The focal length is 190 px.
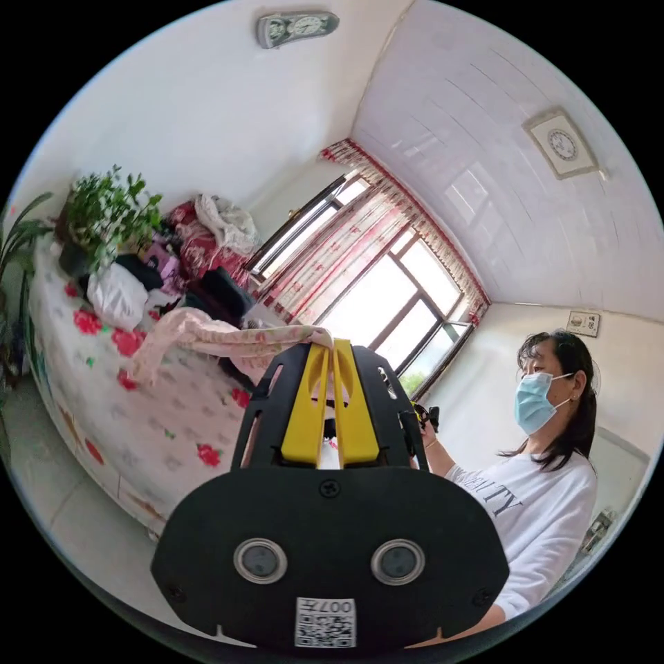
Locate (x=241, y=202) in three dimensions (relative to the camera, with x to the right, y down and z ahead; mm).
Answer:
(-880, -1273, 1448)

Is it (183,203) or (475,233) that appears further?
(475,233)

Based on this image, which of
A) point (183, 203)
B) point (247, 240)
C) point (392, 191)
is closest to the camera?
point (183, 203)

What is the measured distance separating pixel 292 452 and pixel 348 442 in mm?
20

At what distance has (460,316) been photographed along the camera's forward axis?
2.346 m

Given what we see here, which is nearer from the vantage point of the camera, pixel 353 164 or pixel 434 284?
pixel 353 164

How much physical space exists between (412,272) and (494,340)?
1358 millimetres

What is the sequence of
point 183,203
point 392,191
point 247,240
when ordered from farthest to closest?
point 392,191 > point 247,240 > point 183,203

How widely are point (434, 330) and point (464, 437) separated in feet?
4.679

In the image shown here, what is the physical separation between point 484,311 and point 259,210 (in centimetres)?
311.5

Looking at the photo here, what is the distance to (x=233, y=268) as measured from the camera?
1429 mm

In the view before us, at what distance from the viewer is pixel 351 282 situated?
2.019m

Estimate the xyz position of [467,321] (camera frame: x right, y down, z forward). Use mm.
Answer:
(1799, -227, 2293)

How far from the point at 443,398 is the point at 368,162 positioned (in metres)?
2.937

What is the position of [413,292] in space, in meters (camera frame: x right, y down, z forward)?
(1.015, -0.591, 2.367)

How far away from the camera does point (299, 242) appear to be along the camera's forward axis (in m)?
2.020

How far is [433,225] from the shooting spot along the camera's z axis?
77.94 inches

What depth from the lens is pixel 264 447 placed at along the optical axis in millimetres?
61

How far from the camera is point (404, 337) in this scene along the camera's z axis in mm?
2472

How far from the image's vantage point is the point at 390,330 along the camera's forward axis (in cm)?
241.8

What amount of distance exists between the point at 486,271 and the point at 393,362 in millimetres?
1752

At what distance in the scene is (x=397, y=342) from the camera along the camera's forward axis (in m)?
2.470

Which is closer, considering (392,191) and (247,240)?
(247,240)
